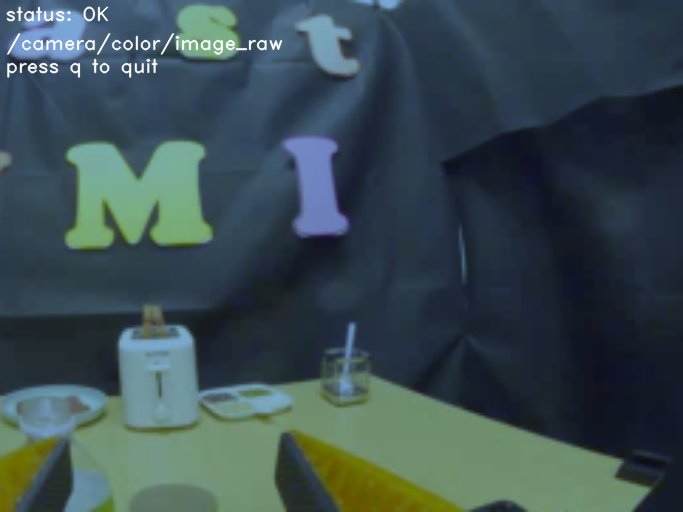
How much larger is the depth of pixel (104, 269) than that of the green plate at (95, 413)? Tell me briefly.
Around 9.7 inches, I think.
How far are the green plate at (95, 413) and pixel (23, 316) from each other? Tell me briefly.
roughly 13.1 inches
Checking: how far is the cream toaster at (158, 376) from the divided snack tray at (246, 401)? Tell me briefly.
Best guess: 7.3 inches.
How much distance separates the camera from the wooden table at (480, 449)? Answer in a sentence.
The wooden table at (480, 449) sits about 19.7 inches away.
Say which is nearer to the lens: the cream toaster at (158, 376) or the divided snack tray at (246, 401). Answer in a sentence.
The cream toaster is closer.
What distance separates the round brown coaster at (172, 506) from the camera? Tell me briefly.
About 13.0 inches.
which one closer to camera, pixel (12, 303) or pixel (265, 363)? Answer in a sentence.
Pixel (12, 303) is nearer the lens.
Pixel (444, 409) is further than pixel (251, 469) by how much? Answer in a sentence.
The gap is 9.1 inches.
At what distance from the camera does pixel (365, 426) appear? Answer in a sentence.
Pixel (365, 426) sits about 24.3 inches away.
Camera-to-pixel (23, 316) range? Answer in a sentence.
It's 26.3 inches away.
